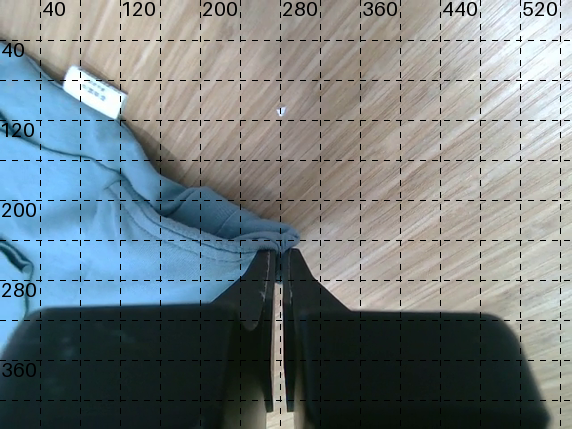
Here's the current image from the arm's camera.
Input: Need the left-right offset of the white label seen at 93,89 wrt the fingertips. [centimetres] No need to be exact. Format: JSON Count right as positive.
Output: {"right_cm": -8}
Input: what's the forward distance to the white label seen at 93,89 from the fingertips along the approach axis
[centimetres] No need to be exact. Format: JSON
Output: {"estimate_cm": 6}
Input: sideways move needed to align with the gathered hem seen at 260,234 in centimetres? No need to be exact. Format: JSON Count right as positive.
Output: {"right_cm": -1}
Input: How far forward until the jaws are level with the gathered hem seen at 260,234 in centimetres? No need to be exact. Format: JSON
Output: {"estimate_cm": 1}
